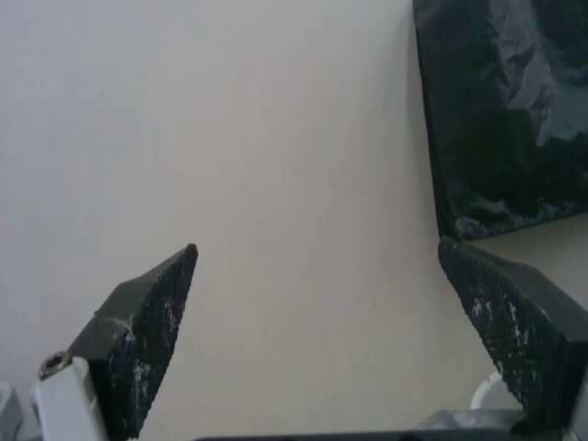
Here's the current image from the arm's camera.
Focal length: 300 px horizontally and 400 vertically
Could you tell me how far apart the spot at [345, 216] and the spot at [490, 155] really are? Report lengths in centimeters.
Answer:
20.6 cm
Report the depth value at the spot at [423, 37]. Report lengths in centimeters.
Answer:
41.3 cm
Need the farther of the spot at [229, 331] and the spot at [528, 165] from the camera.
Answer:
The spot at [229, 331]
What's the distance from my viewpoint to the spot at [345, 216]? Report lengths in centimeters.
Answer:
47.0 cm
